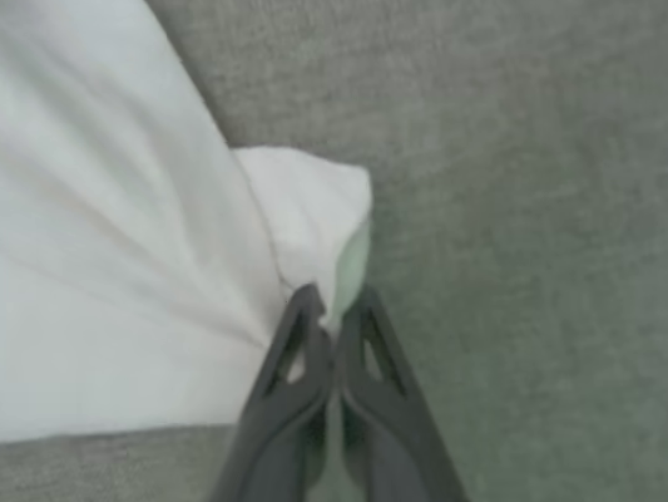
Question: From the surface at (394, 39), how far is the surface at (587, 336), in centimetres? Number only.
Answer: 6.5

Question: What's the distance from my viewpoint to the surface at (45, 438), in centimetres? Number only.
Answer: 12.0

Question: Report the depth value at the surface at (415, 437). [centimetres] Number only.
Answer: 7.3

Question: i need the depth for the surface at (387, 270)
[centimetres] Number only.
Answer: 11.4

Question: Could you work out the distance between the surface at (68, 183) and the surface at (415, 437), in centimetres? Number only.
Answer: 7.5

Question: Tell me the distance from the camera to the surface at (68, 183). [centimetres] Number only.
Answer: 10.8

